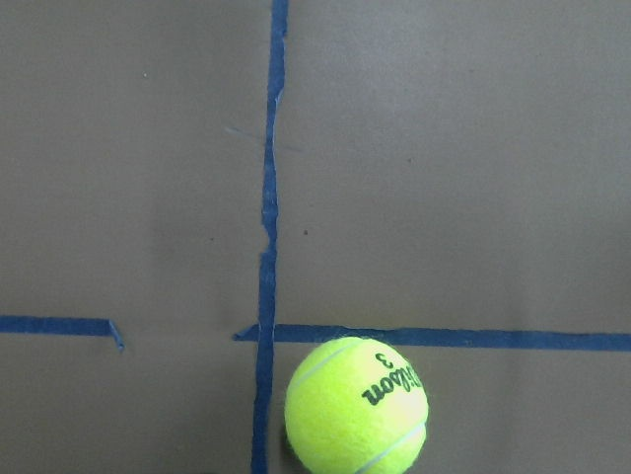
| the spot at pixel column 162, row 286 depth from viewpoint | 26.8 centimeters |
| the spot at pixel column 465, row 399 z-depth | 25.5 centimeters |
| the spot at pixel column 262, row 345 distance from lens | 26.2 centimeters |
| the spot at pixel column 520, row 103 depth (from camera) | 27.0 centimeters |
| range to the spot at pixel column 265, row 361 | 26.1 centimeters |
